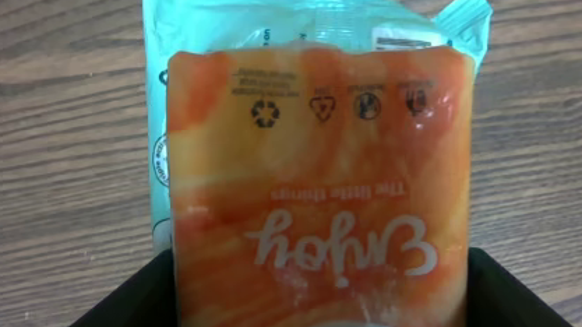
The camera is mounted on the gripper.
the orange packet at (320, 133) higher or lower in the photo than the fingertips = higher
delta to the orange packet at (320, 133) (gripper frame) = 0.1 cm right, 3.6 cm up, 0.5 cm back
